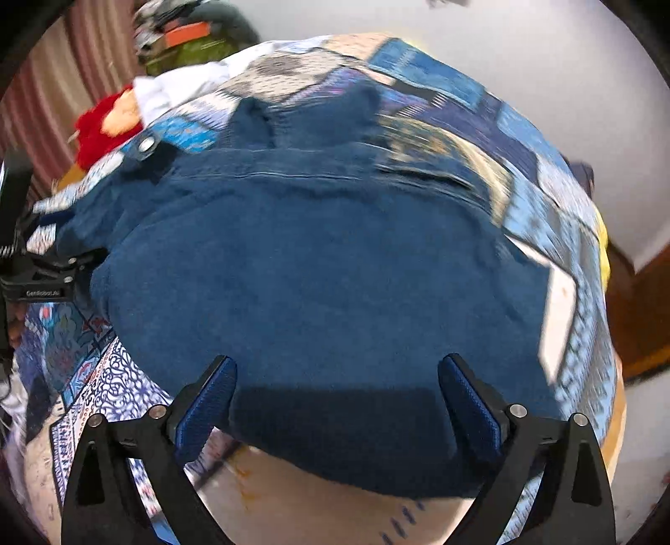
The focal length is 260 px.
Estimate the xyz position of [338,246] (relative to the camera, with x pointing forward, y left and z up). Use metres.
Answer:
(0.176, -0.001, 0.025)

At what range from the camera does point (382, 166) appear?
0.609 ft

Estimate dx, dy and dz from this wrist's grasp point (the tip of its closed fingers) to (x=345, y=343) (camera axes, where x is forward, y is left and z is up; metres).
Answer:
(0.010, -0.003, 0.003)

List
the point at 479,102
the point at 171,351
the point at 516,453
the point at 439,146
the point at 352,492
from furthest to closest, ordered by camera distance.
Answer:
1. the point at 479,102
2. the point at 439,146
3. the point at 171,351
4. the point at 352,492
5. the point at 516,453

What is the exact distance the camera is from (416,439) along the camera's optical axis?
0.108 metres

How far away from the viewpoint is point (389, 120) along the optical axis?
0.795 feet

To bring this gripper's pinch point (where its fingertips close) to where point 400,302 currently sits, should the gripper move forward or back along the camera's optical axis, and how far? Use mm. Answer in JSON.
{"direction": "forward", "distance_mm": 23}

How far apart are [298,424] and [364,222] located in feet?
0.457

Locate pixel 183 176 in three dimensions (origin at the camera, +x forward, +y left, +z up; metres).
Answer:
(0.235, 0.174, 0.120)

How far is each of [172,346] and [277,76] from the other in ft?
1.679

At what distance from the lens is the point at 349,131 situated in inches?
8.04

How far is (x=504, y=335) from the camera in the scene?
13.8cm

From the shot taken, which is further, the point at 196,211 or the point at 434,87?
the point at 434,87

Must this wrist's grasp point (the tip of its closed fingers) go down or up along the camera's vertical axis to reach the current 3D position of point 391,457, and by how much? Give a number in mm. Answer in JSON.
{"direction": "down", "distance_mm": 50}

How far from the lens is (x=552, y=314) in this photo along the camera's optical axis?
15.3cm

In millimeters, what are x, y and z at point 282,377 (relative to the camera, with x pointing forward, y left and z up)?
(128, 29, -50)

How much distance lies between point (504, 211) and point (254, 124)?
279 millimetres

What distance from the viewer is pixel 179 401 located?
6.9 centimetres

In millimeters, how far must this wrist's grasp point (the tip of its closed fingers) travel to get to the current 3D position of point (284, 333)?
34

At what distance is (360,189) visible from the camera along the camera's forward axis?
192mm

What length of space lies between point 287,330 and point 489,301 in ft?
0.421

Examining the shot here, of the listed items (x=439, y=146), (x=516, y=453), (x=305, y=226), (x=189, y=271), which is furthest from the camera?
(x=439, y=146)

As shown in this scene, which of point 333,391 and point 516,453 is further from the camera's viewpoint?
point 333,391

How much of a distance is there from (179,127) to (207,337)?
36.8 cm

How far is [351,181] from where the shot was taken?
196 mm

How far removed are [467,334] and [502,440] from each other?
0.093m

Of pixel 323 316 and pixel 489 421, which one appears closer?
pixel 489 421
